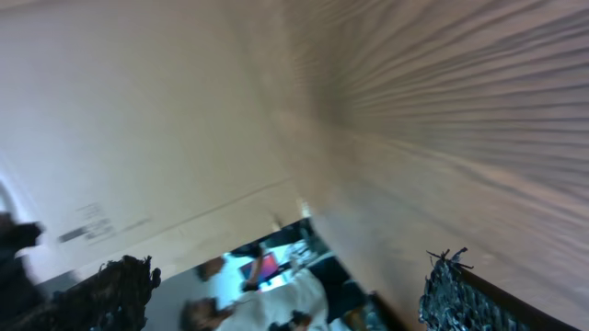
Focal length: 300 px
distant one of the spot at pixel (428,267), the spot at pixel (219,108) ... The spot at pixel (219,108).
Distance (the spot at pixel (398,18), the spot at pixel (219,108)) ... 656 mm.
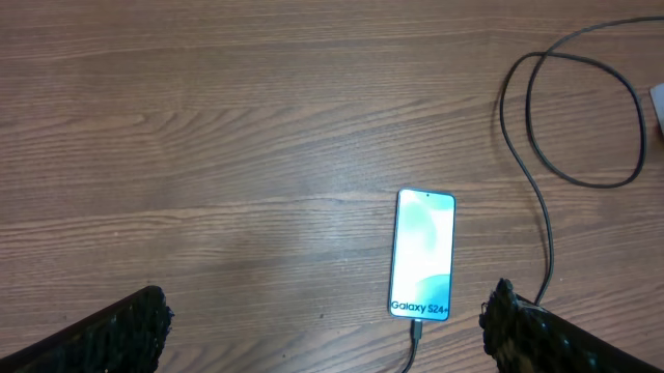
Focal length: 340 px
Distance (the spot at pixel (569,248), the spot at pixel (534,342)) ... 465 mm.
